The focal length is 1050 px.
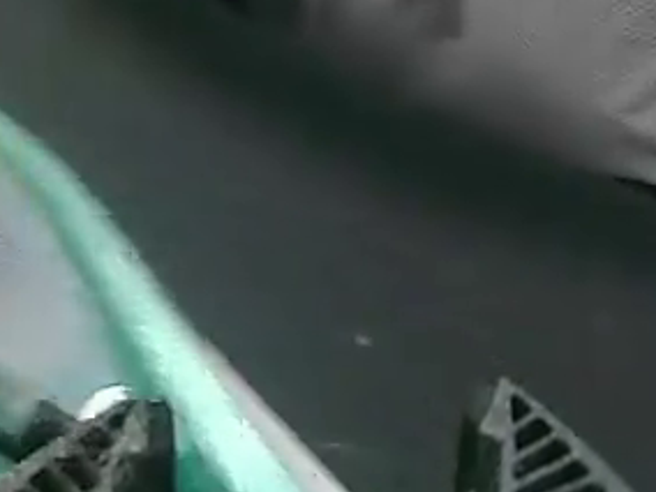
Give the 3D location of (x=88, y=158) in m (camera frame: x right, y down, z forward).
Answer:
(-0.109, -0.040, 0.475)

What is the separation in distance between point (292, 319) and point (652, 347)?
135 millimetres

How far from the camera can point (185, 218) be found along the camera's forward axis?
44.4 cm

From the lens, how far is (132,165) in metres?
0.47

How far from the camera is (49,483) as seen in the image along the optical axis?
0.360 ft

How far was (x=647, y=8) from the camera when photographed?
0.55 metres

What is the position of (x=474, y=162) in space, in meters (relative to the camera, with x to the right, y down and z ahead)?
(0.069, -0.039, 0.499)

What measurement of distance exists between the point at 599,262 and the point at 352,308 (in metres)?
0.11

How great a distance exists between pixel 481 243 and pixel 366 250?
0.05 m

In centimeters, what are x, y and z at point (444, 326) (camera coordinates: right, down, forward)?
(4.4, 3.1, 40.0)

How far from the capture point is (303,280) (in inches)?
16.39

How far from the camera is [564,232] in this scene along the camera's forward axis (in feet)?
1.50

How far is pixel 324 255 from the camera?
16.94 inches

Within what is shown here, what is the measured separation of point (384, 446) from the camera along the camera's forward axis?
0.35 m

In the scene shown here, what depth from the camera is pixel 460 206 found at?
46.7 cm

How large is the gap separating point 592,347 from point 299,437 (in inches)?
4.81
